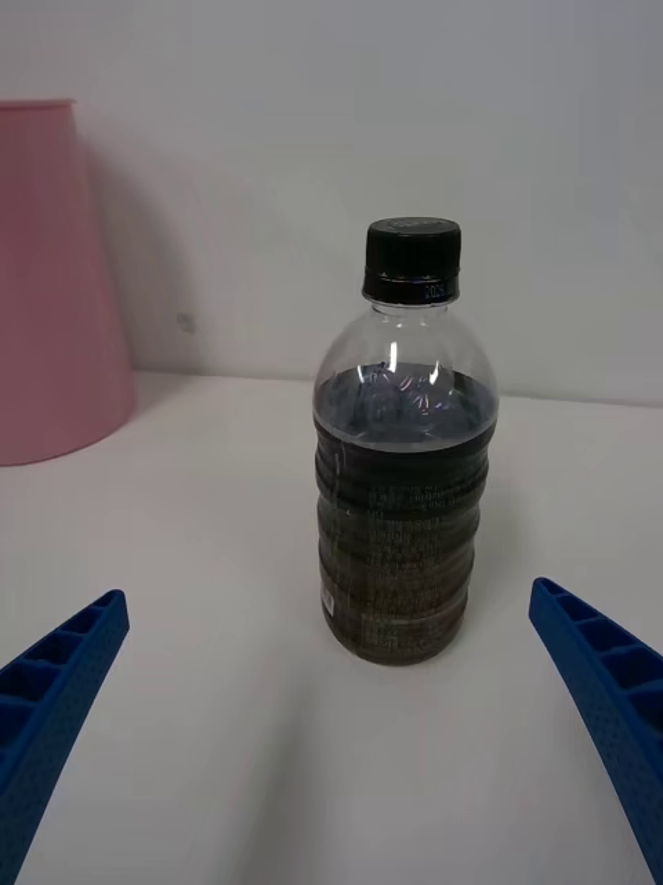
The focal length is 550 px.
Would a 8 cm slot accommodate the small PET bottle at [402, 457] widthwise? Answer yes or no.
Yes.
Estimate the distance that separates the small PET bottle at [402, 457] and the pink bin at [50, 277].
29.0 cm.
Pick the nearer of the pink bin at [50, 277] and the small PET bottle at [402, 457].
The small PET bottle.
